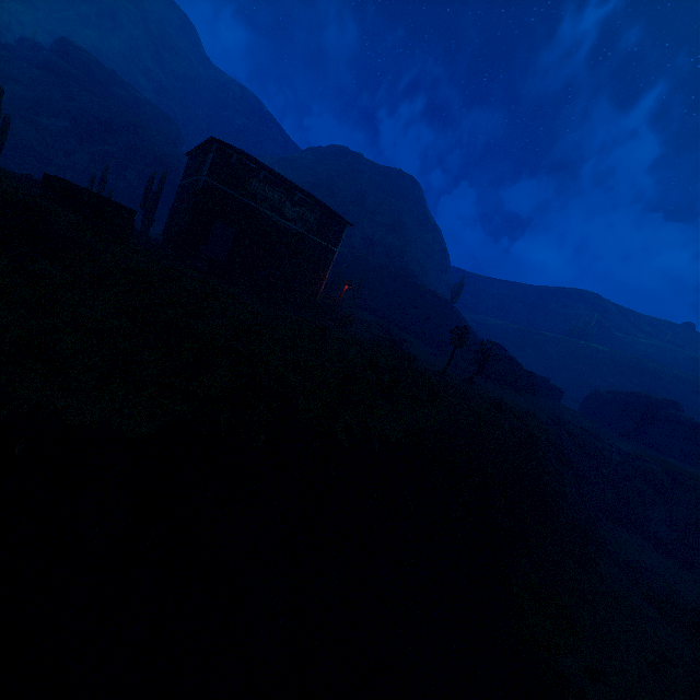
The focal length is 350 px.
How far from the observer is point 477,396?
19797 mm

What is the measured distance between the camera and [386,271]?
142ft

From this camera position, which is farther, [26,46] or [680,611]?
[26,46]

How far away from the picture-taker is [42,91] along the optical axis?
1544 inches

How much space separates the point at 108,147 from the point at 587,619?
2218 inches

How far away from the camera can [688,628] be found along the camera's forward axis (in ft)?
47.5

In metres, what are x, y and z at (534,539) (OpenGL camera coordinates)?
(7.43, -7.65, -14.11)

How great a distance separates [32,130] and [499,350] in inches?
2177

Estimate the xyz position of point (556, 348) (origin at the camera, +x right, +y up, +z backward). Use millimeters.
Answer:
(37534, 299, -63719)

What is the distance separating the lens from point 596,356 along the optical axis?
59094 millimetres

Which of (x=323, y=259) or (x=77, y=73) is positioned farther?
(x=77, y=73)

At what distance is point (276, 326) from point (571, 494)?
17.1m

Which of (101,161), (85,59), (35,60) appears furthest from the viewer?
(85,59)

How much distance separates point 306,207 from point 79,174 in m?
30.7

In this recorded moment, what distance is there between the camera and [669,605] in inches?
614

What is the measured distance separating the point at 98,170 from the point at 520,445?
161 feet

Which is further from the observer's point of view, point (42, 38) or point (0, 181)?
point (42, 38)

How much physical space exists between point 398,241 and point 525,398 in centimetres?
3236

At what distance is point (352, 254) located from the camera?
149 feet

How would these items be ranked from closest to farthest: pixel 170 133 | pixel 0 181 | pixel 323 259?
1. pixel 0 181
2. pixel 323 259
3. pixel 170 133

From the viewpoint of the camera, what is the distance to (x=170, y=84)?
79938 millimetres

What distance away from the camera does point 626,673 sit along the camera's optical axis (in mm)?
10492

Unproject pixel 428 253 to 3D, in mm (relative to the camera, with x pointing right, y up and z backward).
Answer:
(13839, 17130, -61938)
